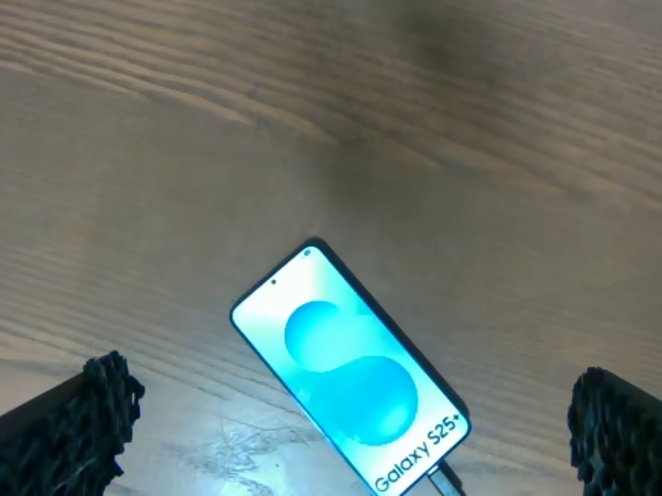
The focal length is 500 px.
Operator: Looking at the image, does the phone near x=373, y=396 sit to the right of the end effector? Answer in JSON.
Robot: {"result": true}
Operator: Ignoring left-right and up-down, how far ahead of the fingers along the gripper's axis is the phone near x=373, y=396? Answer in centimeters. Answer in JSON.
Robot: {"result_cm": 15.8}
